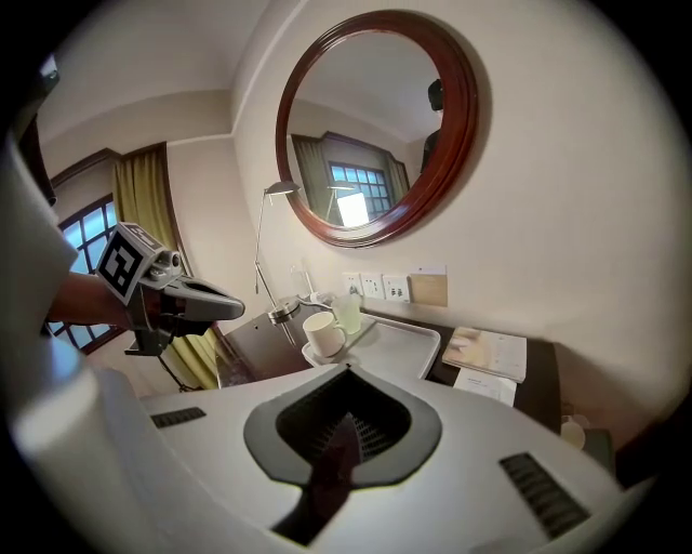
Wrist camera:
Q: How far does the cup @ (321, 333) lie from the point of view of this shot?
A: About 0.374 meters from the camera.
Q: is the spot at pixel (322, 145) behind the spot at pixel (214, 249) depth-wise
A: no
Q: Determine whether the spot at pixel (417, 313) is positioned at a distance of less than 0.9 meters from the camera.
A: yes
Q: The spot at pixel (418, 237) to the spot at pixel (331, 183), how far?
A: 0.343 meters or so.
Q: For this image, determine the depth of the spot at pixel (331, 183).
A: Its depth is about 0.502 meters.
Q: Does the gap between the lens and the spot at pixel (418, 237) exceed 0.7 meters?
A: no
